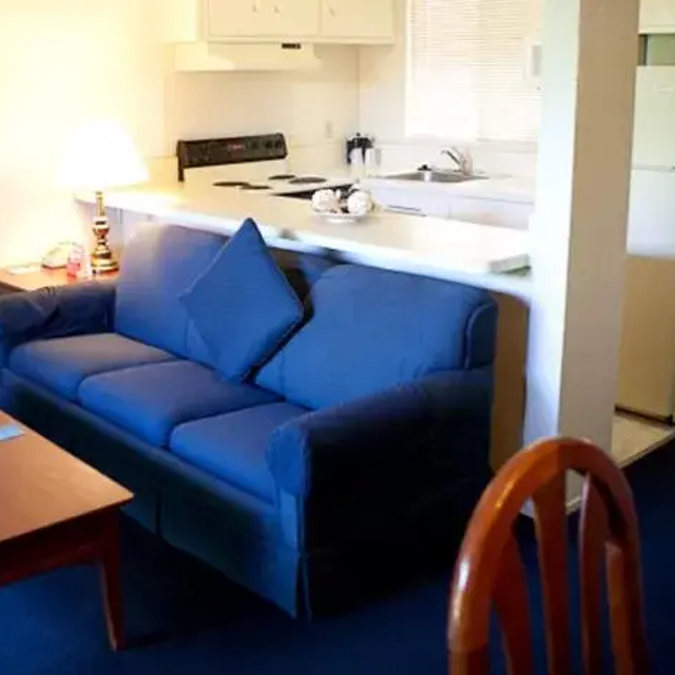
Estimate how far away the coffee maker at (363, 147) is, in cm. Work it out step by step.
Endpoints: (362, 134), (362, 162)
True size ≈ 16.9 cm
Size in the image = 162 − 134 = 28 px
Focal length ≈ 1000 px
Depth = focal length × true size ÷ size in the image = 1000 × 16.9 ÷ 28 = 603.6 cm
